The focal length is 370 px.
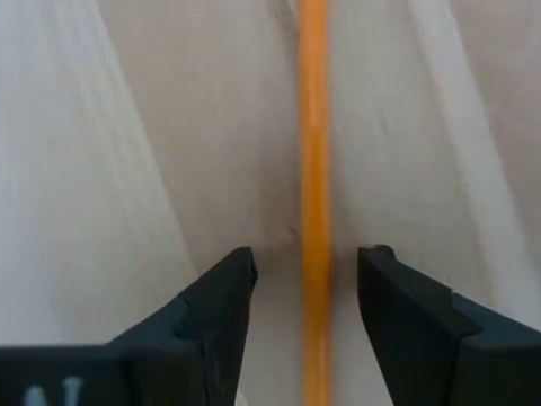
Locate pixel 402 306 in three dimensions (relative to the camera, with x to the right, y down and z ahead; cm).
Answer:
(2.8, 2.2, 7.7)

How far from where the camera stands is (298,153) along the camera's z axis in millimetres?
101

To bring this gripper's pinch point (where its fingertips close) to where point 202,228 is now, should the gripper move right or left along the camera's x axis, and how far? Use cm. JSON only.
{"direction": "left", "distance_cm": 3.1}

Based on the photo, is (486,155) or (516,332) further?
(486,155)

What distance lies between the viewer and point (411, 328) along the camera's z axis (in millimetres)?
74

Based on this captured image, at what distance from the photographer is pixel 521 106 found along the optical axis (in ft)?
0.315

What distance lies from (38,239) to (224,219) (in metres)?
0.056

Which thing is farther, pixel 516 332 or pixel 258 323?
pixel 258 323

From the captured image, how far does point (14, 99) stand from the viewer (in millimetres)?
104

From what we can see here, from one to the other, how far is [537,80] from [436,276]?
5.9 centimetres

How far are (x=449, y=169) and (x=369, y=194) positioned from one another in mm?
23

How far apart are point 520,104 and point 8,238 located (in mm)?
150

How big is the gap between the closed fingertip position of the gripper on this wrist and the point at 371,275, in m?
0.021

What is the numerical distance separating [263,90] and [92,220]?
6.1 centimetres

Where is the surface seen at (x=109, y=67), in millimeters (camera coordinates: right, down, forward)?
(-45, -38, 102)

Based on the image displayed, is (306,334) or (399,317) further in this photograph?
(306,334)

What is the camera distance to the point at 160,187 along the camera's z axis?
0.104 meters

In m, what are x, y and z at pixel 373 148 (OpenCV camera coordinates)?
(0.028, -0.015, 0.099)

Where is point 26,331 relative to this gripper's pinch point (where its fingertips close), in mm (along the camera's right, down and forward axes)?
(-86, 20, 1)

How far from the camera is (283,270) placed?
0.104 meters

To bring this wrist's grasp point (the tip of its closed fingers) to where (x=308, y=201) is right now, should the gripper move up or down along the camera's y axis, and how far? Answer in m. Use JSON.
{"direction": "up", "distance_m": 0.019}

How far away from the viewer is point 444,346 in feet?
0.205

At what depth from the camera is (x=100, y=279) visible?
0.352ft

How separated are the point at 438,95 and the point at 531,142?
0.028m

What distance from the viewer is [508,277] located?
0.100 meters
